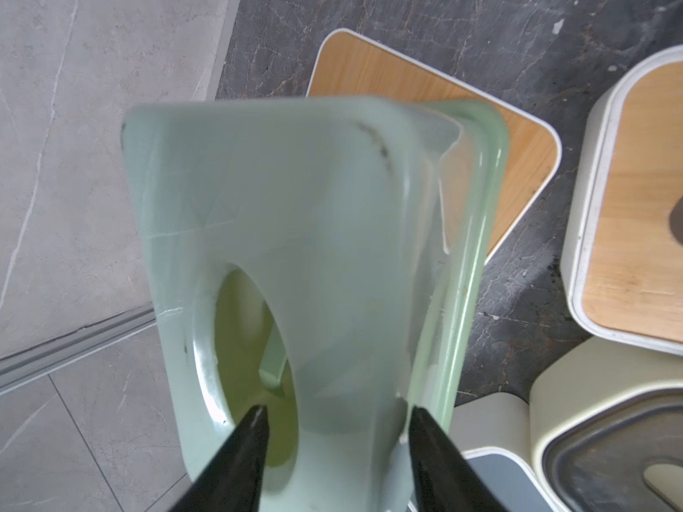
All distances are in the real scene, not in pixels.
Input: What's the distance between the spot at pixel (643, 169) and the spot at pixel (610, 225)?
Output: Approx. 1.0 inches
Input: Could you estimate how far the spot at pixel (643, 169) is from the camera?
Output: Approx. 5.1 inches
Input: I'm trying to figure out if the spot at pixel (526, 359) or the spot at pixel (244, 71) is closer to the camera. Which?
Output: The spot at pixel (526, 359)
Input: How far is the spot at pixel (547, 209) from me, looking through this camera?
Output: Approx. 7.8 inches
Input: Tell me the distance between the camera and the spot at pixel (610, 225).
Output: Approx. 5.5 inches
